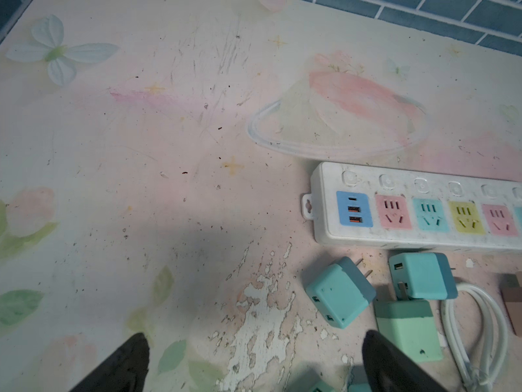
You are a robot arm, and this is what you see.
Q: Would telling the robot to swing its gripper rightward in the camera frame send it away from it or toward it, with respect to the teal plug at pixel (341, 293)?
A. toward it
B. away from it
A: A
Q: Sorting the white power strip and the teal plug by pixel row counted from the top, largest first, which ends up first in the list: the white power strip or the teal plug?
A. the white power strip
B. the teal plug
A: B
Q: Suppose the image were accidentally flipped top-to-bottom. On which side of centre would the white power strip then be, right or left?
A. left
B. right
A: B
